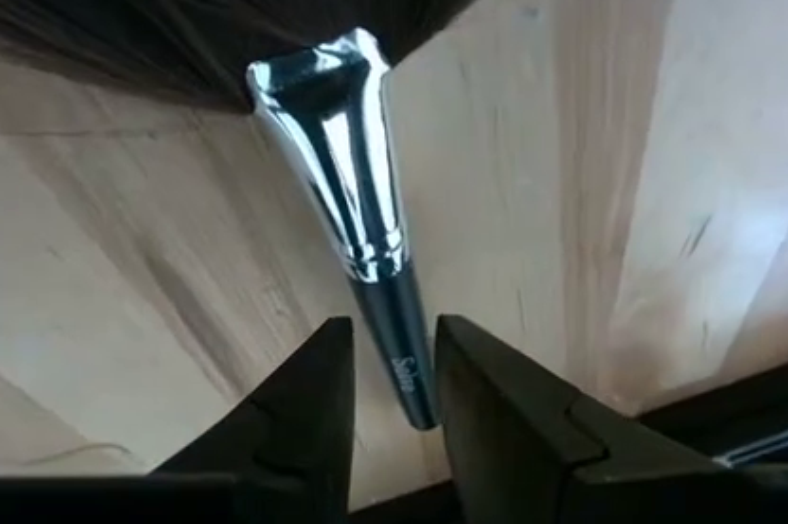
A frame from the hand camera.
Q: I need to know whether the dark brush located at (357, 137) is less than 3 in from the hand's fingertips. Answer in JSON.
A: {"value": true}
